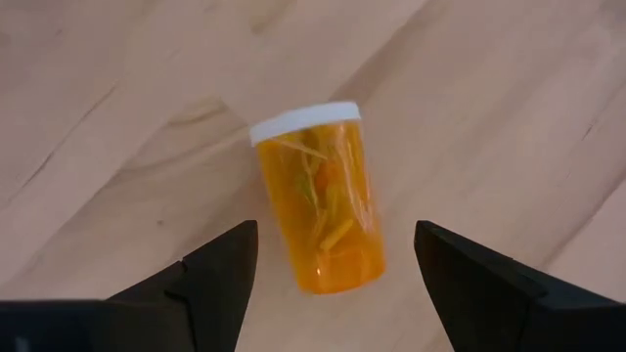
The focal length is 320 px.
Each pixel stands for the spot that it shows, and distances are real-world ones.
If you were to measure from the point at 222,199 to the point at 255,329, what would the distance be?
62mm

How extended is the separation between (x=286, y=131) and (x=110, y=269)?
0.106m

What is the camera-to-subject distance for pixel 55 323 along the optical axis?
0.035 metres

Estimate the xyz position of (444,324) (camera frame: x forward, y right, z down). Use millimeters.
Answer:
(89, 38, 41)

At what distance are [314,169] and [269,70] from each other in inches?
2.68

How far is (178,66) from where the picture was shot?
0.152 meters

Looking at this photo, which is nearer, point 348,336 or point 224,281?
point 224,281

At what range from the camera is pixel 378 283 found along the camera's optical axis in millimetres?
153

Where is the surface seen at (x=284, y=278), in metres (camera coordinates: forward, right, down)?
(0.150, -0.012, 0.047)

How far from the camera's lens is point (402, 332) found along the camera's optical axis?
152 millimetres

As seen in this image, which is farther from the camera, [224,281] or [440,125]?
[440,125]

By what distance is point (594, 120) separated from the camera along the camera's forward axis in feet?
0.546

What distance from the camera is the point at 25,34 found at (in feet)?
0.484

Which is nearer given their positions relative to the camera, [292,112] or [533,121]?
[292,112]

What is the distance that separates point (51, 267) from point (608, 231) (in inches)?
10.76

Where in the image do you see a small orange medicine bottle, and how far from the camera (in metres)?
[318, 207], 0.115 metres

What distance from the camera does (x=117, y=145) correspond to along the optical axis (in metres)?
0.148

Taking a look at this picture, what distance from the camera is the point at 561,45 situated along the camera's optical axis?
16.7 centimetres
